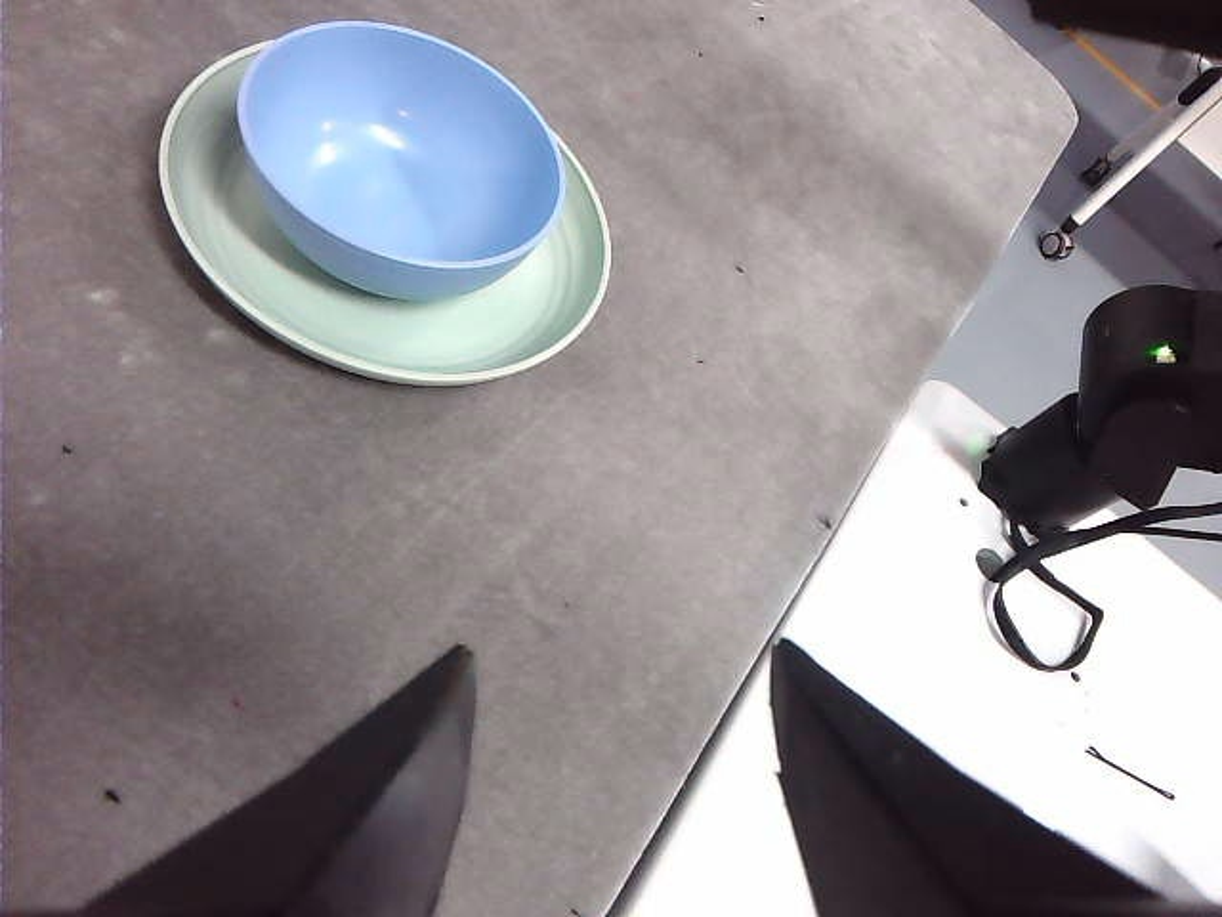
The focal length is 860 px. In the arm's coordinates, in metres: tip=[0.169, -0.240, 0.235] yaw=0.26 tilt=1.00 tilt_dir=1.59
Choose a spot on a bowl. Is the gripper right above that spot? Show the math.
Bowl: pixel (398, 157)
Where the gripper would land: (405, 892)
Gap right in the picture ~ -0.052 m
Gap up in the picture ~ 0.315 m
Picture right, in the arm's axes = (cos(yaw), sin(yaw)) = (cos(0.26), sin(0.26)) = (0.966, 0.257)
Picture up, in the arm's axes = (-sin(yaw), cos(yaw)) = (-0.257, 0.966)
Move = gap right * picture right + gap up * picture up = -0.052 * (0.966, 0.257) + 0.315 * (-0.257, 0.966) = (-0.131, 0.291) m
Target = tip + move = (0.169, -0.240) + (-0.131, 0.291) = (0.038, 0.051) m
Length of the move = sqrt((-0.131)**2 + 0.291**2) = 0.319 m
Lined up (within 0.02 m)? 0.319 >= 0.02, so no
